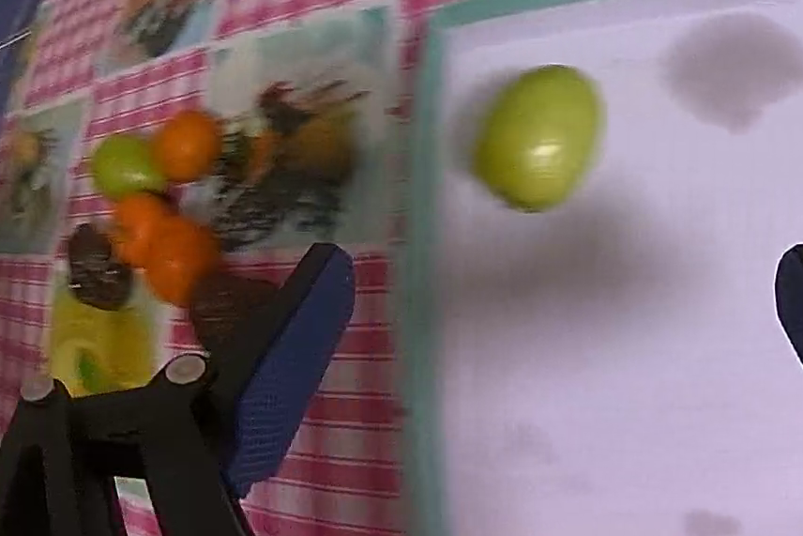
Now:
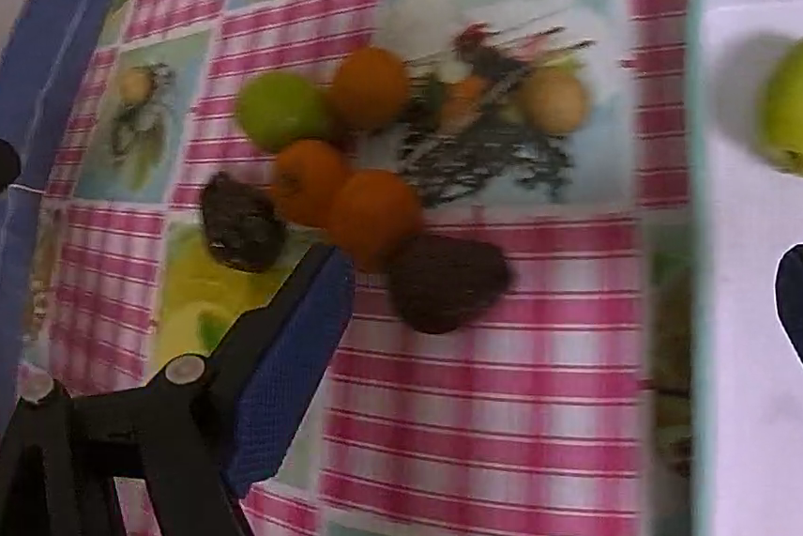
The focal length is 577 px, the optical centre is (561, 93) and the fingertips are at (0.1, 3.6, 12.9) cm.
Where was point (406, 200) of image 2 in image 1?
[204, 245]
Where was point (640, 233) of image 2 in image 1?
[391, 270]
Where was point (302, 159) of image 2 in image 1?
[133, 211]
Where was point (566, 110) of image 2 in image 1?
[325, 158]
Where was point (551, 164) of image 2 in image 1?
[326, 208]
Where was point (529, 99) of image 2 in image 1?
[307, 150]
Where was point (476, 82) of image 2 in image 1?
[272, 135]
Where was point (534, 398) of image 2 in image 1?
[315, 421]
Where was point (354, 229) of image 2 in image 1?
[167, 272]
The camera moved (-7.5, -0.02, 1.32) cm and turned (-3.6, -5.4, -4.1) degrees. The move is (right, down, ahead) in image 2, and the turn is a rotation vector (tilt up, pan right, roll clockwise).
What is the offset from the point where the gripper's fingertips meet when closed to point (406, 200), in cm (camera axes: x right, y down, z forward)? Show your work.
Same point in image 1: (204, 245)
Lens distortion: too large to triangulate
Estimated depth ≈ 19.9 cm
Right of the camera ≈ -5.5 cm
Down from the camera ≈ 3.8 cm
Offset = (right, down, depth) − fingertips = (-5.5, 3.8, 19.9) − (0.1, 3.6, 12.9) = (-5.6, 0.2, 7.0) cm
Between the fingers? no
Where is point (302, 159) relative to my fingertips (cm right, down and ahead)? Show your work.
Same point in image 1: (133, 211)
Lens distortion: too large to triangulate
Estimated depth ≈ 21.1 cm
Right of the camera ≈ -10.2 cm
Down from the camera ≈ 2.6 cm
Offset = (right, down, depth) − fingertips = (-10.2, 2.6, 21.1) − (0.1, 3.6, 12.9) = (-10.3, -1.0, 8.2) cm
Between the fingers? no
